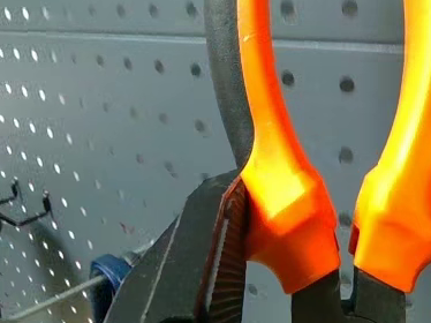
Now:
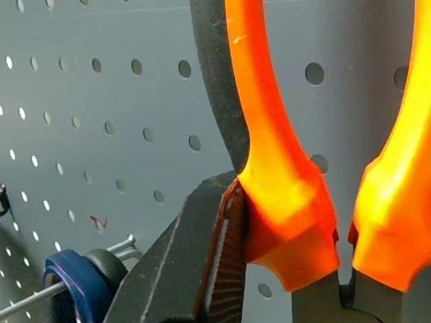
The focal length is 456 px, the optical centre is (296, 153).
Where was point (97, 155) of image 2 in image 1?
[129, 177]
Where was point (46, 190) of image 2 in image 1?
[84, 199]
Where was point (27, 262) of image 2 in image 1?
[61, 255]
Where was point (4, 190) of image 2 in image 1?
[47, 196]
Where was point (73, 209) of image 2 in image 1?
[105, 216]
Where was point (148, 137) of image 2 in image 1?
[169, 169]
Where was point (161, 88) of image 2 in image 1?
[182, 135]
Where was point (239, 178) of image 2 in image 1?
on the gripper
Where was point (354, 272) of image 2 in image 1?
on the gripper
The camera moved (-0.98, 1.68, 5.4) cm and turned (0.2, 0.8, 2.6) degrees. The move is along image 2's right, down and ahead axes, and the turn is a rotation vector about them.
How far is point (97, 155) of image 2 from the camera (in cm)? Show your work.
Same point in image 1: (129, 177)
Lens distortion: small
Without the rotation = (129, 177) rotated by (-0.2, -0.8, -2.6) degrees = (123, 186)
Parallax in y = 186 − 155 = 31 px
Pixels from centre = 186 − 153 = 33 px
Depth = (focal length × move down − pixels from centre × move ahead) / parallax = (456 × 1.68 − 33 × 5.4) / 31 = (766.08 − 178.2) / 31 = 587.88 / 31 = 19.0 cm
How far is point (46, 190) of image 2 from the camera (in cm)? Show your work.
Same point in image 1: (84, 199)
Lens distortion: small
Without the rotation = (84, 199) rotated by (-0.2, -0.8, -2.6) degrees = (78, 211)
Parallax in x = 78 − 46 = 32 px
Pixels from centre = 78 − 296 = -218 px
Depth = (focal length × move right − pixels from centre × move ahead) / parallax = (456 × (-0.98) − (-218) × 5.4) / 32 = (-446.88 − (-1177.2)) / 32 = 730.32 / 32 = 22.8 cm
